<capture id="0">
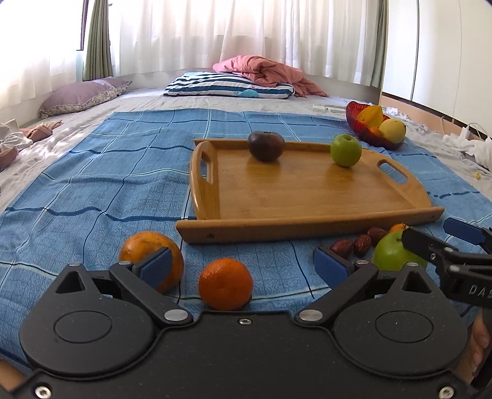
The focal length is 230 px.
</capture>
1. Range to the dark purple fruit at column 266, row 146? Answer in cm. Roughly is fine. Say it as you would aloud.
Thirty-seven centimetres.
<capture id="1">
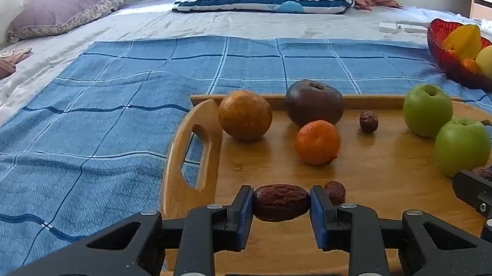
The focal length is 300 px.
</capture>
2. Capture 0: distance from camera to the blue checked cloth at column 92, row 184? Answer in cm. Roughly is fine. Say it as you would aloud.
Thirty centimetres.
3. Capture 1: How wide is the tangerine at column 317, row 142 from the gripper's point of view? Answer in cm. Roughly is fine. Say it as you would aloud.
Four centimetres.
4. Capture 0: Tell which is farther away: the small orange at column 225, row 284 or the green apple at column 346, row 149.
The green apple.
